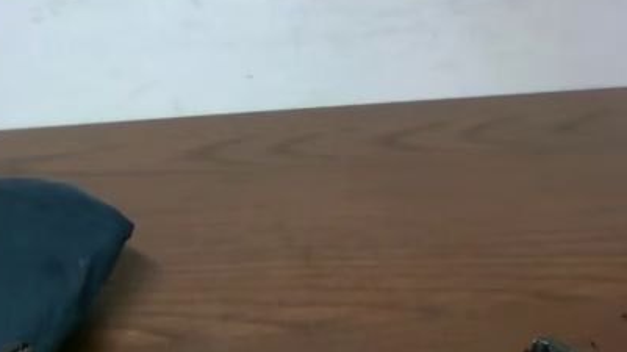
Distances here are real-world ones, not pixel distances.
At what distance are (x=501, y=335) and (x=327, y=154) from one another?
0.839 ft

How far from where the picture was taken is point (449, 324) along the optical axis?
0.324 meters

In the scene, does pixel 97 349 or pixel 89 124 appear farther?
pixel 89 124

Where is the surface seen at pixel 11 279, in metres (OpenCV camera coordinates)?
(-0.152, 0.052, 0.243)

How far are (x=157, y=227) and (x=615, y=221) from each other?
37.1 centimetres

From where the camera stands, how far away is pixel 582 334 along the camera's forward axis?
0.318 m

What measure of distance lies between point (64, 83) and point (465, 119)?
1.472 ft

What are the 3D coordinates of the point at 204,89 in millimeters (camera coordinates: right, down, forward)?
(-126, -98, 576)

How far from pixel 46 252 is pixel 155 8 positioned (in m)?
0.345

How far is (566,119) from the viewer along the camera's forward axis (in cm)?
58.6

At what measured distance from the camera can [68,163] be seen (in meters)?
0.504

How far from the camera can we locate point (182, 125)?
0.580m

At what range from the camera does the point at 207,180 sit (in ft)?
1.553

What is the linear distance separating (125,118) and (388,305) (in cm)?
38.9

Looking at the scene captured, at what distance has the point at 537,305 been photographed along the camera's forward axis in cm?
33.8

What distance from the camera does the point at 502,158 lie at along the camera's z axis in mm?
511

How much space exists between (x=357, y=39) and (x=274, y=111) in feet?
0.414

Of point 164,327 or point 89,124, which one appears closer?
point 164,327

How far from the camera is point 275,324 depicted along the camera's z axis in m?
0.322

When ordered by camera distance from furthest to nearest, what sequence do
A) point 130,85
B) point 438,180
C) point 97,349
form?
1. point 130,85
2. point 438,180
3. point 97,349

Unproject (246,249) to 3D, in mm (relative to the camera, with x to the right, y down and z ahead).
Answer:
(-52, 57, 388)

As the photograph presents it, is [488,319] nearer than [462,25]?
Yes

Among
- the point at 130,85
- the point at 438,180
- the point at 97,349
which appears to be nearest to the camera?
the point at 97,349
